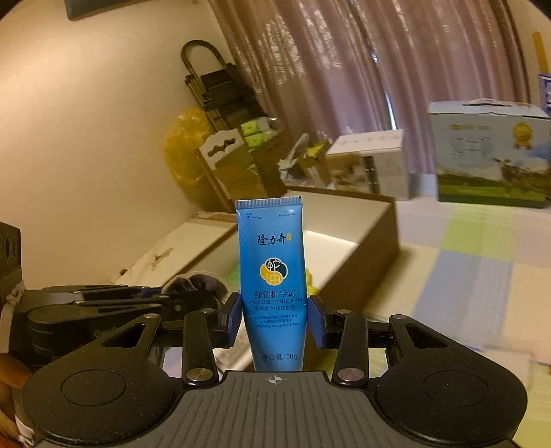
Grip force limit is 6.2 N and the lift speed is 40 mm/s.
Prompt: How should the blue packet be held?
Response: Grip it gently by its sides so it isn't crushed or torn.

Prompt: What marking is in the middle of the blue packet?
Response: A round yellow and white emblem

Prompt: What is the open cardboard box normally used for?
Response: Storing or carrying things

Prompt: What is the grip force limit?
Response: 6.2 N

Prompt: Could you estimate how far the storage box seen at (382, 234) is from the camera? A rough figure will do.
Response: 14 in

